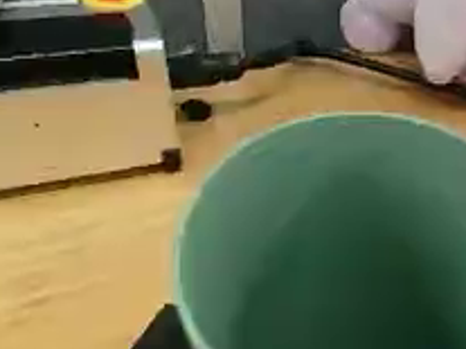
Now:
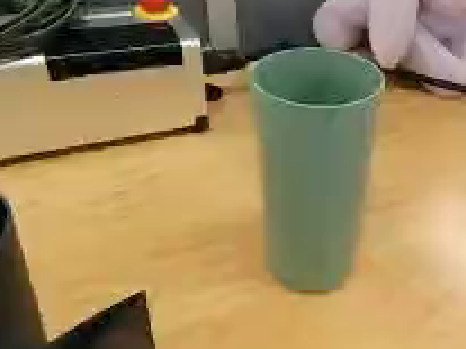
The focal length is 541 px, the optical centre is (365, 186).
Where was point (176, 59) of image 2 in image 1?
[126, 70]
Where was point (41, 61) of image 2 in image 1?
out of view
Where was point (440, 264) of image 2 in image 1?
out of view
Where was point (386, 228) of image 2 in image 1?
out of view
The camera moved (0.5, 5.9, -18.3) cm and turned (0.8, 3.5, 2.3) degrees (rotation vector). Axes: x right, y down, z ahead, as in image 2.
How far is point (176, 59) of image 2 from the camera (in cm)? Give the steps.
In image 1: (126, 70)
Lens distortion: small
With the camera's turn undone = (126, 70) rotated by (-0.8, -3.5, -2.3) degrees = (82, 85)
Shift in x = 82 - 176 = -94 px
Pixels from centre = 82 - 365 = -283 px
Depth = (focal length * move right - pixels from centre * move ahead) / shift = (541 * 0.5 - (-283) * (-18.3)) / (-94) = (270.5 - 5178.9) / (-94) = -4908.4 / (-94) = 52.2 cm
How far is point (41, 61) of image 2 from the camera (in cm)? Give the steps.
In image 1: out of view, so can't triangulate
Depth: about 46.9 cm
